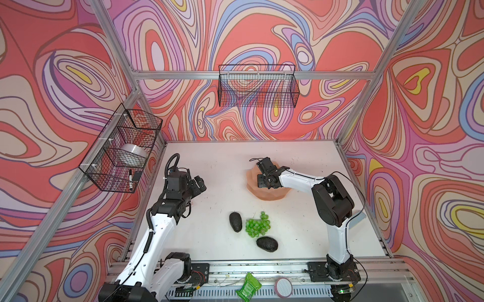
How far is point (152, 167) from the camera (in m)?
1.14
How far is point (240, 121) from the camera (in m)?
1.17
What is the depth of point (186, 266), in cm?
65.9
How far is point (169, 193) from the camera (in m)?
0.60
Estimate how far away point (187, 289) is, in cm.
71.1
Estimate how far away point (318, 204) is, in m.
0.56
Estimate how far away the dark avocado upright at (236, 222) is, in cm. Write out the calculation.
Opposite edges: (233, 211), (238, 232)
Physical size ~ 9.6 cm
Size in pixels = sqrt((238 - 233)**2 + (232 - 211)**2) = 22 px
Focal length ~ 180 px
Distance from the camera = focal length * physical size / size in pixels = 180 * 9.6 / 22 = 78.5 cm
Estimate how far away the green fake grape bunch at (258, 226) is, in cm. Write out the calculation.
Opposite edges: (247, 232), (268, 220)
Physical size ~ 11.4 cm
Size in pixels = sqrt((268 - 247)**2 + (232 - 220)**2) = 24 px
Distance from the camera = focal length * physical size / size in pixels = 180 * 11.4 / 24 = 85.5 cm
